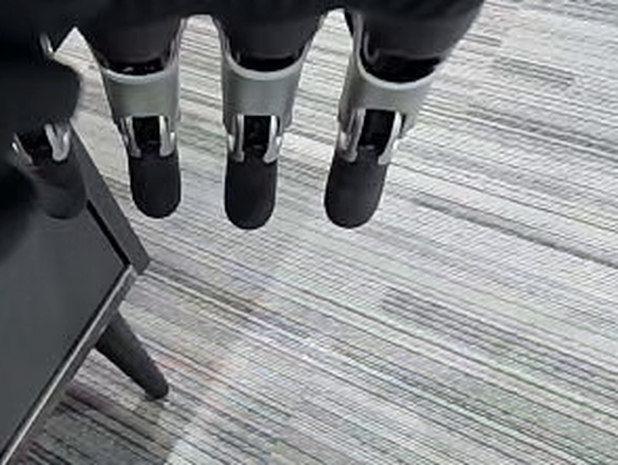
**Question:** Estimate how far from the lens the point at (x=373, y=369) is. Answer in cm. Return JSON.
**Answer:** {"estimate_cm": 64.7}

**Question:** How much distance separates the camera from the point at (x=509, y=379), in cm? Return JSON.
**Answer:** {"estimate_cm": 63.0}

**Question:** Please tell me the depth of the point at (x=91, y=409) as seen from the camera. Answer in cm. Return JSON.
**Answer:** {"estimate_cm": 65.0}

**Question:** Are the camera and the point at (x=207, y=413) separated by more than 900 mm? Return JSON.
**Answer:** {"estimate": false}

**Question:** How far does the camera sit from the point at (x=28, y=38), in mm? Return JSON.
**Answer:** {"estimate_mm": 65}

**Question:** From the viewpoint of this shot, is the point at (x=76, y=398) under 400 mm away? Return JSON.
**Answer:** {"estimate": false}

